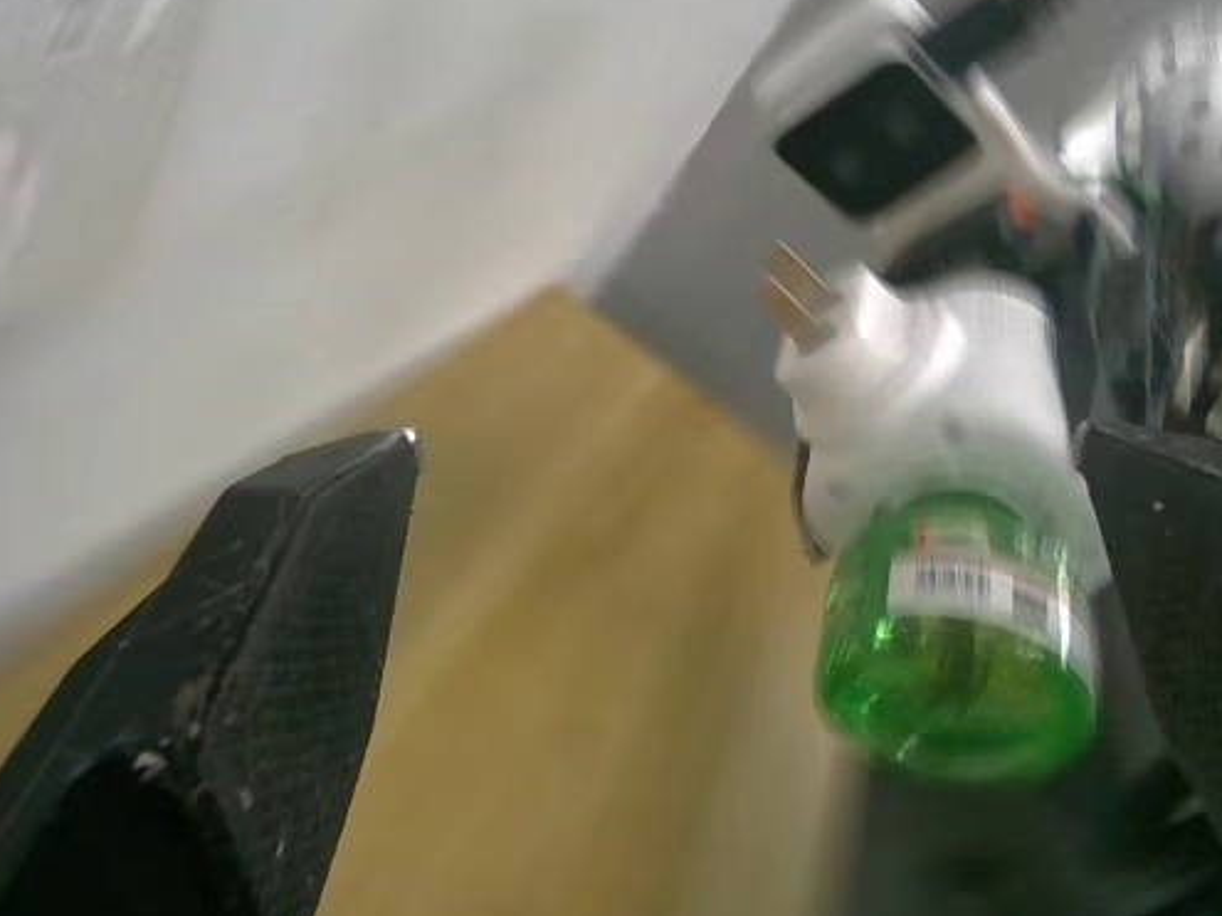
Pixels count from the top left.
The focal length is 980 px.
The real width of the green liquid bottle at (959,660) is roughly 4 cm.
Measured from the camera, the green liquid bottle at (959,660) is 15 cm away.
